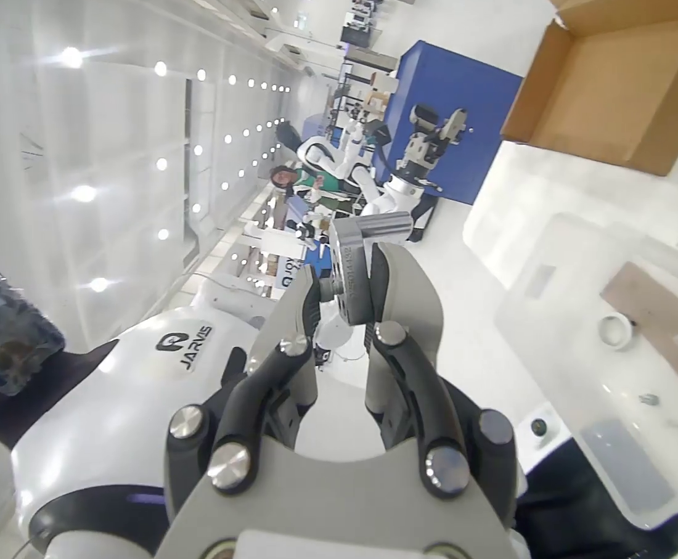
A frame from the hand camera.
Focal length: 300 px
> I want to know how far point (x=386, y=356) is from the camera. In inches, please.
3.4
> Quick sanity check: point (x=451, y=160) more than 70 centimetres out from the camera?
Yes
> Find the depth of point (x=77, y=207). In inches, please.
122.0
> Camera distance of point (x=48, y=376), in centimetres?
30.9
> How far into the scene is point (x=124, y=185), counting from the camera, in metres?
3.647
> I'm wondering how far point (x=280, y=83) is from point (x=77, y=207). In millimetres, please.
5334
